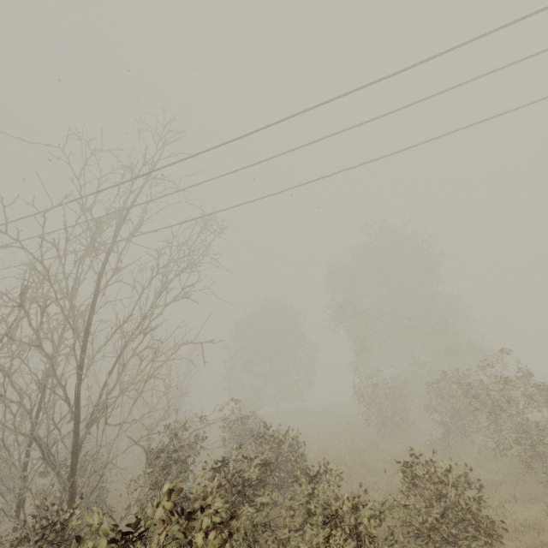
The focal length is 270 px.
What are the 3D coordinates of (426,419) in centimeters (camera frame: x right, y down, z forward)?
(1202, 1141, 2155)

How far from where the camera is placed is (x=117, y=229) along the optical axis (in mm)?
9711

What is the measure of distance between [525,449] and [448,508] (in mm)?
5276

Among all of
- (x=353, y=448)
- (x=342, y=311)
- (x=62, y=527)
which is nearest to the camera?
(x=62, y=527)

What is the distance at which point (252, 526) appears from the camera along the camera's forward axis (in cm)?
569

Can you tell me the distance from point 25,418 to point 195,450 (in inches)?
185

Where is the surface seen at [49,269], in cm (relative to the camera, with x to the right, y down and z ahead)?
(-552, -12, 673)

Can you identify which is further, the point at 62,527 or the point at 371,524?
the point at 62,527

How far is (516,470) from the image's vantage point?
977 cm

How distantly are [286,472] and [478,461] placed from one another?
7.98 meters

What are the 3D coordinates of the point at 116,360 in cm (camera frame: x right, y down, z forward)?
(-491, 272, 857)

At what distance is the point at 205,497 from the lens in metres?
4.21

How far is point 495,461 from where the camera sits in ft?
37.5

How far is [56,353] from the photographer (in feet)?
26.1

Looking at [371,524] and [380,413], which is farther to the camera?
[380,413]

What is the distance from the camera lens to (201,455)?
1909 cm

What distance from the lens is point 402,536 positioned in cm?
590

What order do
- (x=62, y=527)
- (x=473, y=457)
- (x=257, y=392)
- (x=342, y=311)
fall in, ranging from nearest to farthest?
1. (x=62, y=527)
2. (x=473, y=457)
3. (x=342, y=311)
4. (x=257, y=392)

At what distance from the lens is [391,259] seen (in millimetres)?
24391

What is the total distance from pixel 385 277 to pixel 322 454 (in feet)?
56.6

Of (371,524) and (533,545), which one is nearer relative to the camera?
(371,524)

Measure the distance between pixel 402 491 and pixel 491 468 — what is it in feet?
22.4

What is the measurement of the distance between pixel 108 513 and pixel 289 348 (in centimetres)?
2686
